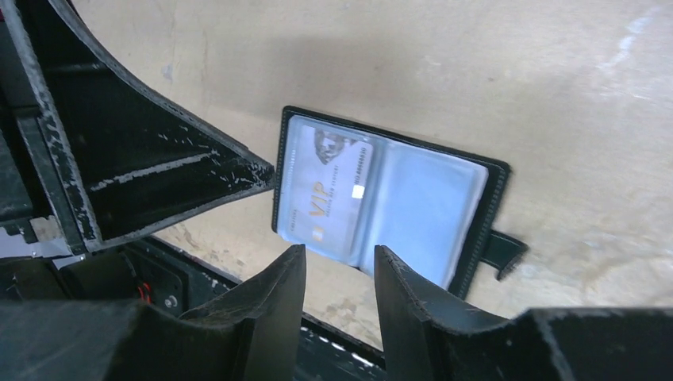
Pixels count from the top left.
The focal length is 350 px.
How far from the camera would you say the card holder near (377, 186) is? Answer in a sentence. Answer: The camera sees the card holder near (377, 186) at a depth of 8.8 in.
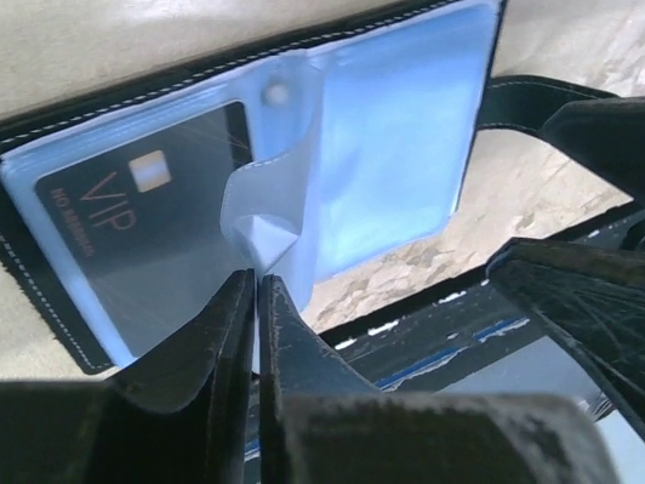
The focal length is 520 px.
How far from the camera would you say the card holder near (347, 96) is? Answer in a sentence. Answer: The camera sees the card holder near (347, 96) at a depth of 5.8 in.
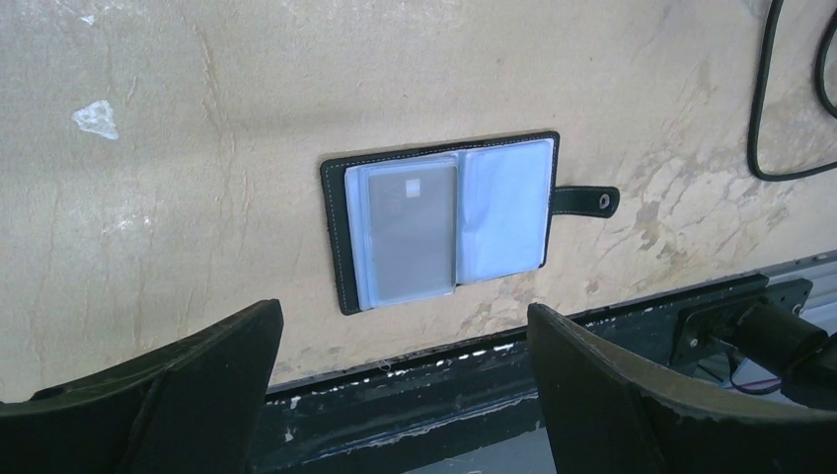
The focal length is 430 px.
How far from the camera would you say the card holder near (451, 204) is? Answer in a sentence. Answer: The camera sees the card holder near (451, 204) at a depth of 10.6 in.
